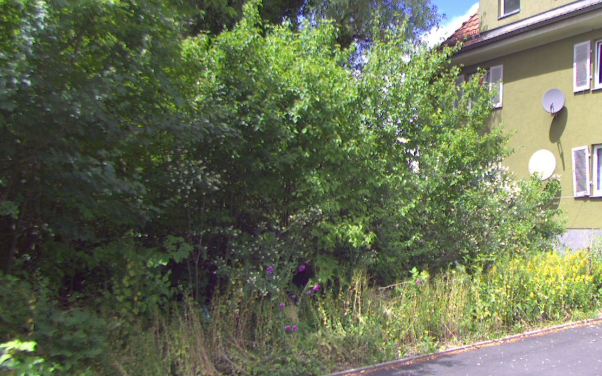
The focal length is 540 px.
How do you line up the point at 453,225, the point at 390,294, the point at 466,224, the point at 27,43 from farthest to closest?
the point at 453,225 → the point at 466,224 → the point at 390,294 → the point at 27,43

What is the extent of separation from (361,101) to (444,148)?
2.90m

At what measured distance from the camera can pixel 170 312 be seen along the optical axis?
6.70m

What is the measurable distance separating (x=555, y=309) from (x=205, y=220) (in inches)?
204

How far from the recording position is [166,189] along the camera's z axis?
5.97m

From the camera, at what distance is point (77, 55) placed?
3978 millimetres

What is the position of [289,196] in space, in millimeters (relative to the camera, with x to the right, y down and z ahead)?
(-136, 112, 7500)

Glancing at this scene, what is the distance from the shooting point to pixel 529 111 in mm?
15102

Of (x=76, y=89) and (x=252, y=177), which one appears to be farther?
(x=252, y=177)

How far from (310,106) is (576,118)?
415 inches

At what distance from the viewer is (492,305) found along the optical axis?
697cm

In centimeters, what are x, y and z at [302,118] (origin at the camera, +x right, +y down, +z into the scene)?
(4, -77, 634)

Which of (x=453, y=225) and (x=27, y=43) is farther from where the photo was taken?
(x=453, y=225)

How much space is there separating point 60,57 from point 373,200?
164 inches

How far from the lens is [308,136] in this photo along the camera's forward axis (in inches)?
249

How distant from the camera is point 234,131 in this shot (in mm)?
5798

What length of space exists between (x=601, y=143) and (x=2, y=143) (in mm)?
13519

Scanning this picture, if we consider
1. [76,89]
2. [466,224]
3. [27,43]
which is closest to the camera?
[27,43]

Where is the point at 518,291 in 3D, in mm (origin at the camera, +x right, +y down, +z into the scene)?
(3136, 1444, 7354)

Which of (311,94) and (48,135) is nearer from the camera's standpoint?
(48,135)

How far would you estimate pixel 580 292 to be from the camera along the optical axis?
7926mm

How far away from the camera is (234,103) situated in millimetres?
6079

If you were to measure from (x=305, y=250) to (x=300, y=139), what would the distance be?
1413mm
